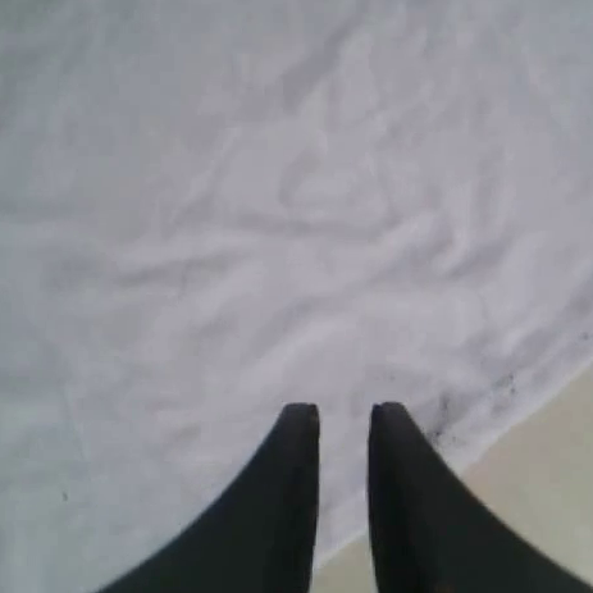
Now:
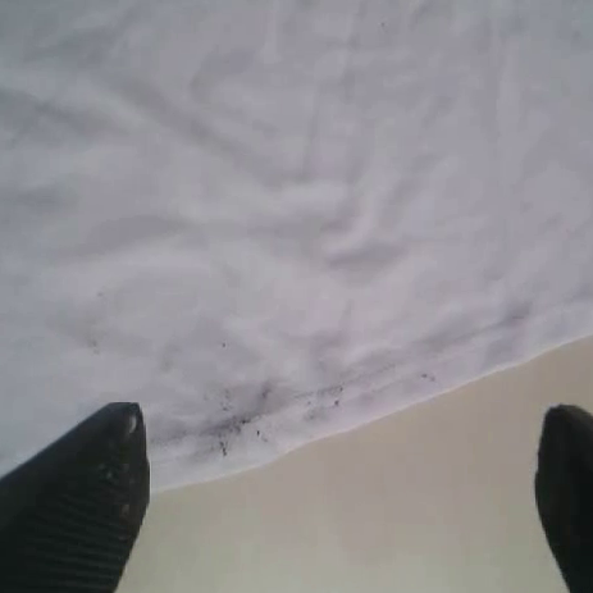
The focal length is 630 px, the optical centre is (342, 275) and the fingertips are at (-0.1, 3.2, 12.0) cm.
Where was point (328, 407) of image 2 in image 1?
[508, 396]
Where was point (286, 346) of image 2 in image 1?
[447, 359]
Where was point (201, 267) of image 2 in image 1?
[347, 326]
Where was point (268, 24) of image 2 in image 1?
[313, 125]
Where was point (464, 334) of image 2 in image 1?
out of view
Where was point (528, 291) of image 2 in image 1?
out of view
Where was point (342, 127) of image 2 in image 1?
[406, 169]
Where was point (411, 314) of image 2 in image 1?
[546, 288]
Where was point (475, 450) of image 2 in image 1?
out of view
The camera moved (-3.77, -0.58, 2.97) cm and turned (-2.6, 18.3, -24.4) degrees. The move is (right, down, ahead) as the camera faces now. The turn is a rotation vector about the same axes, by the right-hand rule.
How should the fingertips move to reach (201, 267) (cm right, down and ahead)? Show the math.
Match in image 1: (347, 326)
Lens distortion: small
Without the rotation = (347, 326) rotated by (2.6, -18.3, 24.4) degrees = (129, 253)
Disparity in x = 129 - 201 = -72 px
Pixels from centre = 129 - 342 = -213 px
Depth = (focal length × move right - pixels from centre × move ahead) / disparity = (630 × (-3.77) - (-213) × 2.97) / (-72) = (-2375.1 - (-632.61)) / (-72) = -1742.49 / (-72) = 24.2 cm
Right of the camera = (x - centre x) × depth / focal length = (201 - 342) × 24.2 / 630 = -5.4 cm
Down from the camera = (y - centre y) × depth / focal length = (267 - 275) × 24.2 / 630 = -0.3 cm
Offset = (right, down, depth) - fingertips = (-5.4, -0.3, 24.2) - (-0.1, 3.2, 12.0) = (-5.3, -3.5, 12.2) cm
Between the fingers? no
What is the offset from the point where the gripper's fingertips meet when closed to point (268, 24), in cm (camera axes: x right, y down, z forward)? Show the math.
Match in image 1: (313, 125)
Lens distortion: small
Without the rotation = (313, 125) rotated by (2.6, -18.3, 24.4) degrees = (184, 44)
Disparity in x = 184 - 268 = -84 px
Pixels from centre = 184 - 342 = -158 px
Depth = (focal length × move right - pixels from centre × move ahead) / disparity = (630 × (-3.77) - (-158) × 2.97) / (-84) = (-2375.1 - (-469.26)) / (-84) = -1905.84 / (-84) = 22.7 cm
Right of the camera = (x - centre x) × depth / focal length = (268 - 342) × 22.7 / 630 = -2.7 cm
Down from the camera = (y - centre y) × depth / focal length = (24 - 275) × 22.7 / 630 = -9.0 cm
Offset = (right, down, depth) - fingertips = (-2.7, -9.0, 22.7) - (-0.1, 3.2, 12.0) = (-2.6, -12.2, 10.7) cm
Between the fingers? no
